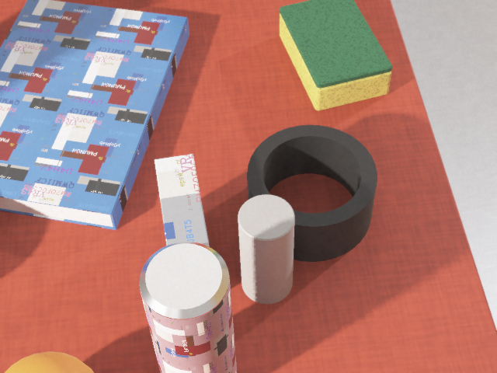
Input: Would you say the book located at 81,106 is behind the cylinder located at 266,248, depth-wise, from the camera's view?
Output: yes
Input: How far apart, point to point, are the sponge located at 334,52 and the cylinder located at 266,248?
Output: 24.7 centimetres
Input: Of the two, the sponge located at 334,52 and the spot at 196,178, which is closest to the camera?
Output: the spot at 196,178
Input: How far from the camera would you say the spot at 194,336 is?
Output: 49.2 centimetres
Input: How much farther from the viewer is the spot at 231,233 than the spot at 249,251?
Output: 9.1 centimetres
